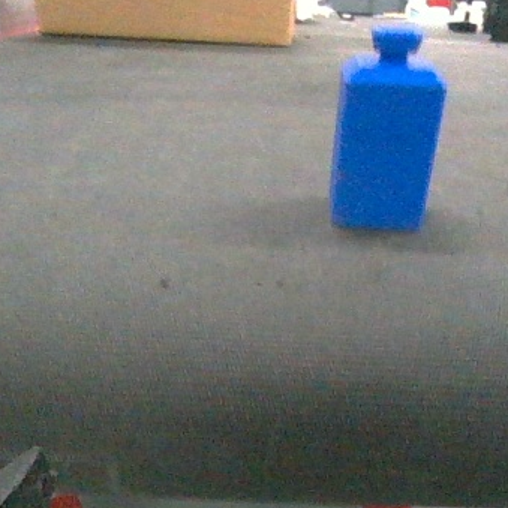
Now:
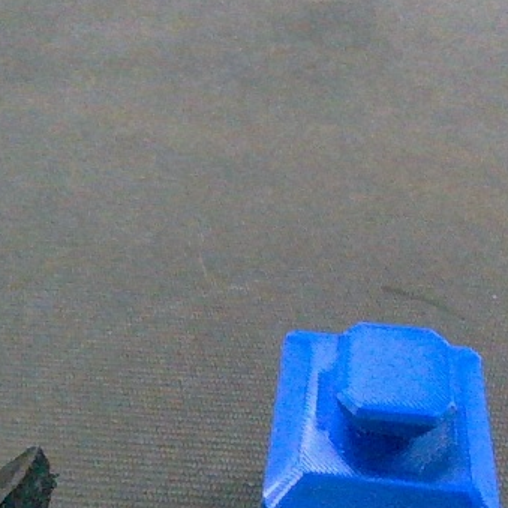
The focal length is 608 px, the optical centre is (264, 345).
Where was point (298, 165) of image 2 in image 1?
[326, 121]
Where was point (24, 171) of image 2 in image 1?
[148, 117]
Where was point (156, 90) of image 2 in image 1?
[222, 99]
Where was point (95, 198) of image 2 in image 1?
[199, 126]
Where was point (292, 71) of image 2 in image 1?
[311, 96]
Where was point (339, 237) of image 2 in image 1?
hidden
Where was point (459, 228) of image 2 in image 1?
hidden
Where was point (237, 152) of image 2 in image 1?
[285, 116]
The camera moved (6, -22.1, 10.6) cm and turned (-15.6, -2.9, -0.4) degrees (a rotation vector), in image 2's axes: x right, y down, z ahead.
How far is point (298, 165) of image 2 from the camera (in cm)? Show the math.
In image 1: (326, 121)
Lens distortion: small
Corrected for the turn = (326, 121) rotated by (15.6, 2.9, 0.4) degrees = (372, -96)
Shift in y = -96 − 165 = -261 px
Pixels from centre = -96 − 345 = -441 px
Depth = (focal length × move down − pixels from centre × move ahead) ÷ shift = (608 × (-22.1) − (-441) × 10.6) ÷ (-261) = (-13436.8 − (-4674.6)) ÷ (-261) = -8762.2 ÷ (-261) = 33.6 cm
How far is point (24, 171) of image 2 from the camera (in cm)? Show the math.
In image 1: (148, 117)
Lens distortion: small
Corrected for the turn = (148, 117) rotated by (15.6, 2.9, 0.4) degrees = (166, -97)
Shift in y = -97 − 171 = -268 px
Pixels from centre = -97 − 345 = -442 px
Depth = (focal length × move down − pixels from centre × move ahead) ÷ shift = (608 × (-22.1) − (-442) × 10.6) ÷ (-268) = (-13436.8 − (-4685.2)) ÷ (-268) = -8751.6 ÷ (-268) = 32.7 cm
